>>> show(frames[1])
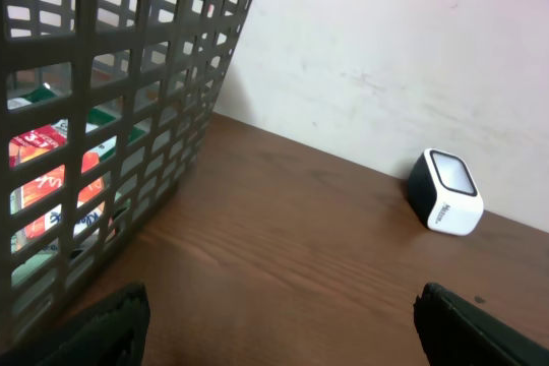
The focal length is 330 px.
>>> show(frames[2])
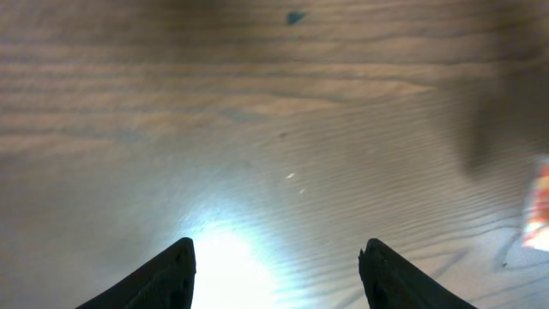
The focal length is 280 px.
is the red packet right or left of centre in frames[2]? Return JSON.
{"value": "right"}
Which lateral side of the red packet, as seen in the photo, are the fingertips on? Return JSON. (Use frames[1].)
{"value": "right"}
